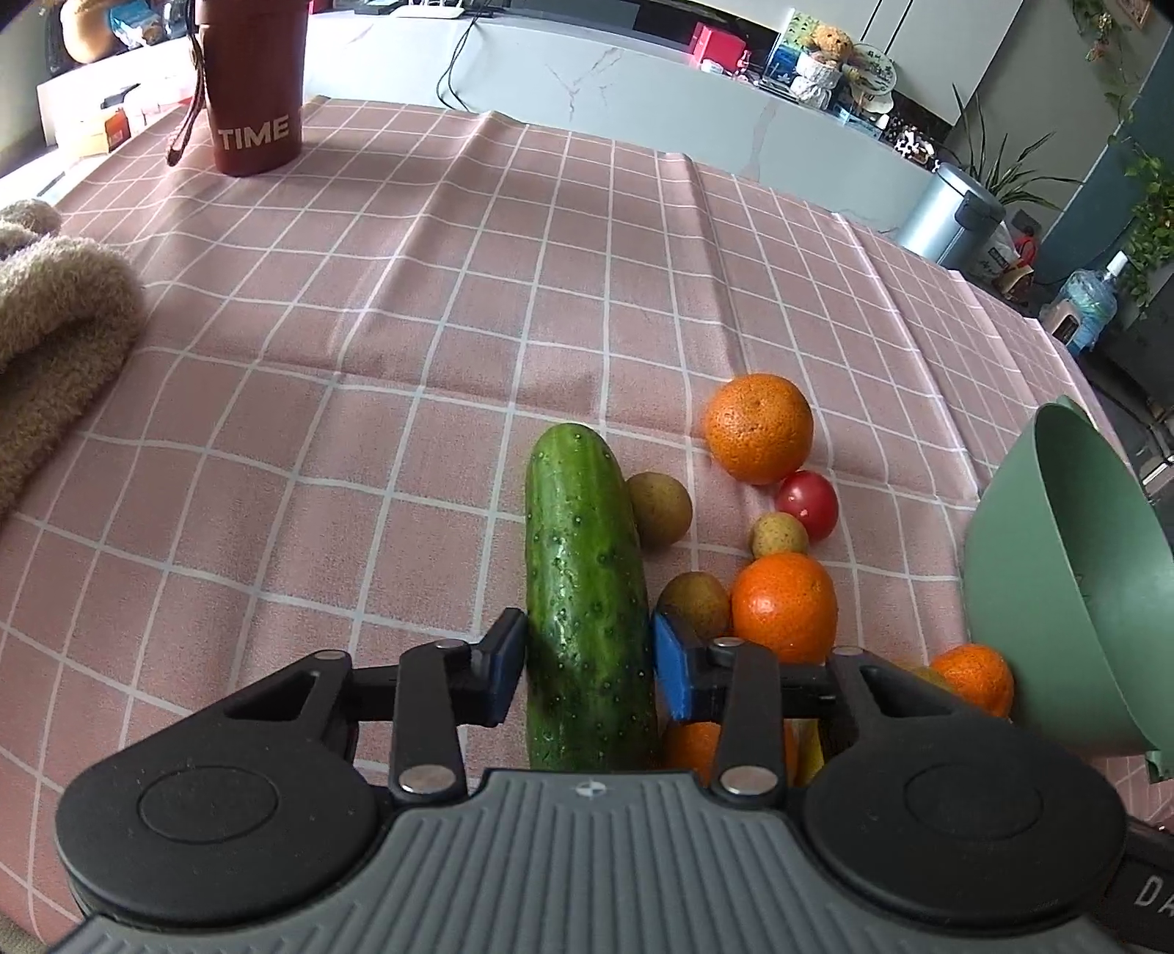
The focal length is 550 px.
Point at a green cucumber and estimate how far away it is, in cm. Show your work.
Position in the image: (587, 588)
Edge pixels: (526, 598), (648, 597)
Size in the image = sqrt((648 - 526)^2 + (598 - 597)^2) = 122 px
Actual size ≈ 3.5 cm
Distance from the camera = focal length * actual size / size in the image = 550 * 3.5 / 122 = 15.8 cm
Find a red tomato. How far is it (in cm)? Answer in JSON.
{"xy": [808, 505], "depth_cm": 20.5}
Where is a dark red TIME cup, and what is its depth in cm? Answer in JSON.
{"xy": [253, 80], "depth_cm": 22.7}
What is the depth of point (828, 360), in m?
0.300
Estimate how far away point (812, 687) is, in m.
0.090
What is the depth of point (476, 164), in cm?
33.2
